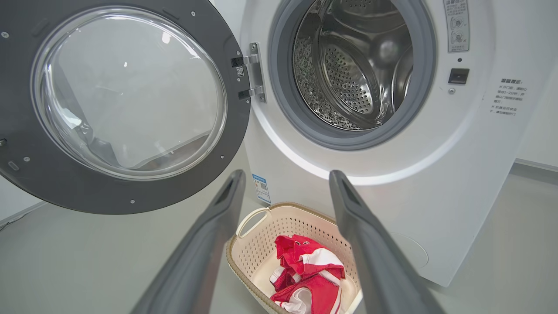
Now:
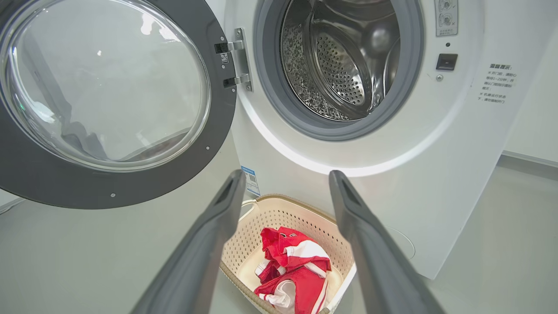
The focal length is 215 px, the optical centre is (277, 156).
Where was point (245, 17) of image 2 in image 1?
[260, 32]
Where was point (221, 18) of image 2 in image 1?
[237, 33]
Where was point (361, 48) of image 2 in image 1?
[369, 58]
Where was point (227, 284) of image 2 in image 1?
[240, 292]
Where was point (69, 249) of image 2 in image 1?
[83, 257]
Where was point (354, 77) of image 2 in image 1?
[362, 87]
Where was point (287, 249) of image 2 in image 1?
[302, 257]
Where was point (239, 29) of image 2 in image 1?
[254, 44]
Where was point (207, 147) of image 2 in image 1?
[222, 156]
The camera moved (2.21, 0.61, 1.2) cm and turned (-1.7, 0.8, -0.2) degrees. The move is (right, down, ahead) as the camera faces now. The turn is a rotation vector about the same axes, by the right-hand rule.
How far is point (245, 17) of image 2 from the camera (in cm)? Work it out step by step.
Same point in image 1: (260, 32)
Lens distortion: small
Without the rotation = (260, 32) rotated by (1.7, -0.8, 0.2) degrees = (257, 23)
Disparity in x = 257 − 245 = 12 px
Pixels from centre = 257 − 277 = -20 px
Depth = (focal length × move right − pixels from centre × move ahead) / disparity = (215 × 2.21 − (-20) × 1.2) / 12 = (475.15 − (-24)) / 12 = 499.15 / 12 = 41.6 cm
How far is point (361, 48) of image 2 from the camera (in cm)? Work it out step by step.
Same point in image 1: (369, 58)
Lens distortion: small
Without the rotation = (369, 58) rotated by (1.7, -0.8, 0.2) degrees = (367, 51)
Disparity in x = 367 − 361 = 6 px, too small to triangulate
Depth by eye ≈ 62.4 cm
